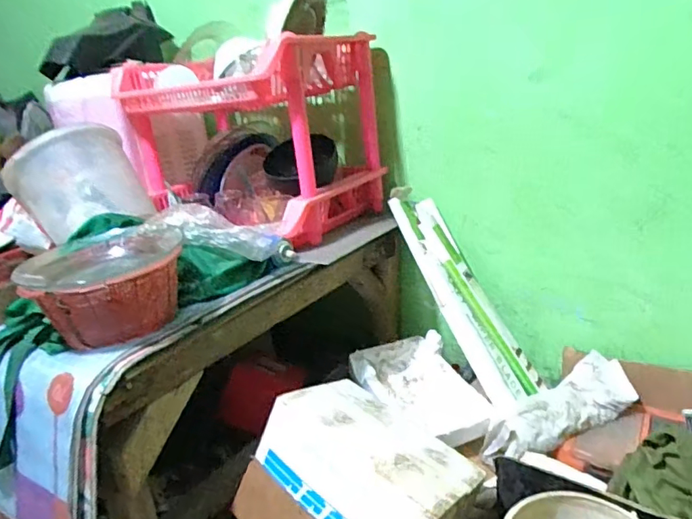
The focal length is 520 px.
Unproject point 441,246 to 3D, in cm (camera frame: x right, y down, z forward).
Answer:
(18.4, -2.5, 99.8)

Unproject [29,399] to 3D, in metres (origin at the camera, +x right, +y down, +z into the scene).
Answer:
(-0.393, 0.173, 0.645)

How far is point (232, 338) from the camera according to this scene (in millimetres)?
752

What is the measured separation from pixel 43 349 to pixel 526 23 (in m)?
0.895

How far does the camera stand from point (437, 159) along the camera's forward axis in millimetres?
1041

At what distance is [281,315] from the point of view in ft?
2.801

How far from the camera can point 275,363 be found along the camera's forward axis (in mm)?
1129

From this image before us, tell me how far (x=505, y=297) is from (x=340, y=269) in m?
0.361

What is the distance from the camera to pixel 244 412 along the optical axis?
1.077 metres

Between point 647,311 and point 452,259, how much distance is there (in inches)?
13.74

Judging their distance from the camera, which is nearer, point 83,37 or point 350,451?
point 350,451

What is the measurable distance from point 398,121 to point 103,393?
2.418ft

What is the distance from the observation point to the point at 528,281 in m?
1.015

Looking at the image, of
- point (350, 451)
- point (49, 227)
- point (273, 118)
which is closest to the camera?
point (350, 451)

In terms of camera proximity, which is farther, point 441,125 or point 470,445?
point 441,125

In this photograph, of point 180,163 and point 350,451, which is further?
point 180,163

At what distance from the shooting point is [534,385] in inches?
38.44

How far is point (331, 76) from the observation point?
99.9cm

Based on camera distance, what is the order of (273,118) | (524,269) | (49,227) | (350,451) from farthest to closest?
(273,118)
(524,269)
(49,227)
(350,451)

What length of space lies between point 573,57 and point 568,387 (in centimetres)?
58.4

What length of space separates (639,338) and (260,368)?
0.736 m

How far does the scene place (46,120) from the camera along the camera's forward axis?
115.2 cm

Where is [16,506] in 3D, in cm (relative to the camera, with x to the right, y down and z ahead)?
(-43.3, 32.4, 68.1)
